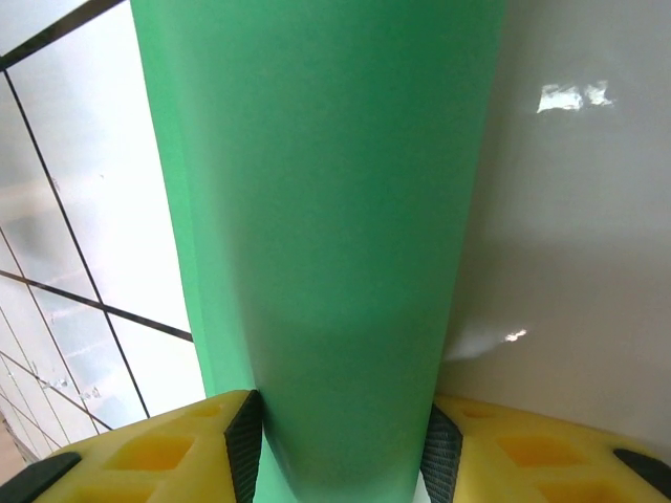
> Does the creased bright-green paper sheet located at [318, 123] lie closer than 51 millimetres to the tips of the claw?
no
